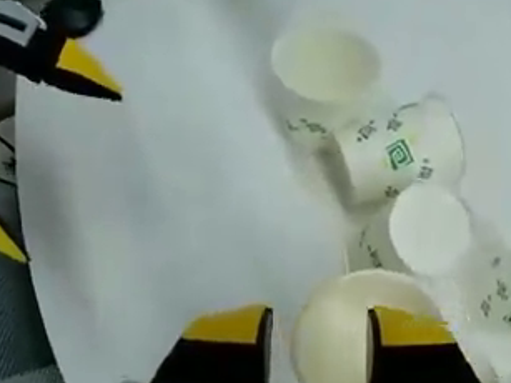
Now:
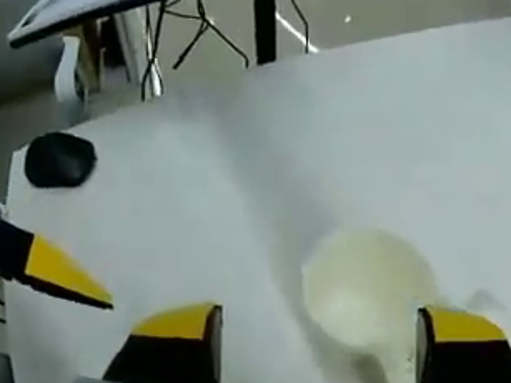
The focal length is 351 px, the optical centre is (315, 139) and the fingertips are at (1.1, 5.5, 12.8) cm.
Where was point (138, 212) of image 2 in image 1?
[140, 46]
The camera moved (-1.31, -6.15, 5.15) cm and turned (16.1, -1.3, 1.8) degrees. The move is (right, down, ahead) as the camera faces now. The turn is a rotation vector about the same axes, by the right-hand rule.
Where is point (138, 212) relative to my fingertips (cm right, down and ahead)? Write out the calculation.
In image 1: (140, 46)
Lens distortion: too large to triangulate
Depth by eye ≈ 29.0 cm
Right of the camera ≈ -16.3 cm
Down from the camera ≈ 6.7 cm
Offset = (right, down, depth) − fingertips = (-16.3, 6.7, 29.0) − (1.1, 5.5, 12.8) = (-17.4, 1.2, 16.2) cm
Would closing now pinch that exact spot? no
